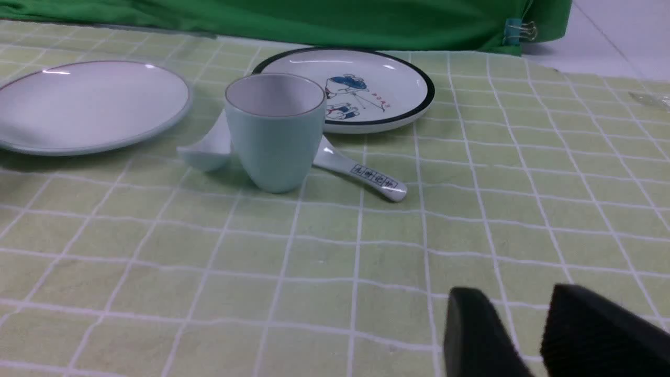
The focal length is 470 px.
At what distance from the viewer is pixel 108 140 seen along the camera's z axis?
41.5 centimetres

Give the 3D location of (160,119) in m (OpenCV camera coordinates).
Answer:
(-0.156, -0.065, 0.427)

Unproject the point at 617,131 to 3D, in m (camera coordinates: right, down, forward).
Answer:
(0.294, -0.064, 0.495)

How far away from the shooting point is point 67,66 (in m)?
0.501

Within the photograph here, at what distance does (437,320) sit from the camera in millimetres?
286

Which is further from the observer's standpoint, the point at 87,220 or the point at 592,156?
the point at 592,156

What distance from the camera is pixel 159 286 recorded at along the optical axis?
297 mm

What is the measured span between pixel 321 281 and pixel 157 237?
0.396 ft

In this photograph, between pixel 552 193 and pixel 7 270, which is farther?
pixel 552 193

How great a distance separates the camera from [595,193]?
403 millimetres

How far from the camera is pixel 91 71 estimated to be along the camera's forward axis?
0.507 m

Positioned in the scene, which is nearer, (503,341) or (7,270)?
(503,341)

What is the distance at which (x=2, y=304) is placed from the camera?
0.916ft

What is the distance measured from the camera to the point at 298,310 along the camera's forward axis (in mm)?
287

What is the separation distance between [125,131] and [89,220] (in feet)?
0.361

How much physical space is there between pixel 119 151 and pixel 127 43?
27.7 cm

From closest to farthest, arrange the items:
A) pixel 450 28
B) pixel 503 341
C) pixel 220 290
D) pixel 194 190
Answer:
pixel 503 341
pixel 220 290
pixel 194 190
pixel 450 28

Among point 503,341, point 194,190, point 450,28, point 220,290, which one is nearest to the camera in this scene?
point 503,341

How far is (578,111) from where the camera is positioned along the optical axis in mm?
527

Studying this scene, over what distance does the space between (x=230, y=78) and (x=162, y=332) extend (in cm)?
35.5

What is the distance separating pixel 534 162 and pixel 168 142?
13.19 inches

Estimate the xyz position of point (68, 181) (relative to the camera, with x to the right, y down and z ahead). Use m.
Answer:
(-0.210, -0.008, 0.376)

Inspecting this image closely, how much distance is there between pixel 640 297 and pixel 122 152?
41.1 centimetres
